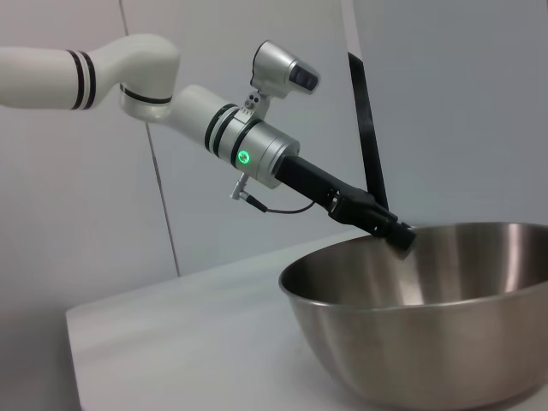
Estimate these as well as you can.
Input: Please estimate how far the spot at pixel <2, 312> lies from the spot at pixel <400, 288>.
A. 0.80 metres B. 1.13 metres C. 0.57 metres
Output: C.
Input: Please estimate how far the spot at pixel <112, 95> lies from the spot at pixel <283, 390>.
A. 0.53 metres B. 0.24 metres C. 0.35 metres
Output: A.
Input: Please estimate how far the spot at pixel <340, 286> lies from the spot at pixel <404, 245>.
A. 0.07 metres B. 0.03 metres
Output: A.
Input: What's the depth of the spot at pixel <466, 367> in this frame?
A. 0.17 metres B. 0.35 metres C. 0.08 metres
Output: B.
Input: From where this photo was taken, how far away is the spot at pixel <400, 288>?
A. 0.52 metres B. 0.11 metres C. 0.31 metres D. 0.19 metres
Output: A.
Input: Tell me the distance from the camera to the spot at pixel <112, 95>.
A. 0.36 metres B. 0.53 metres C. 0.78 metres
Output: C.
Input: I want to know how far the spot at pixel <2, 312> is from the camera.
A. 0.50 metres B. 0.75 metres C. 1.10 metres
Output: B.
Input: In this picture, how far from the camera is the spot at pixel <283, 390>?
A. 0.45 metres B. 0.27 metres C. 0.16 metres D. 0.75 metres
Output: A.
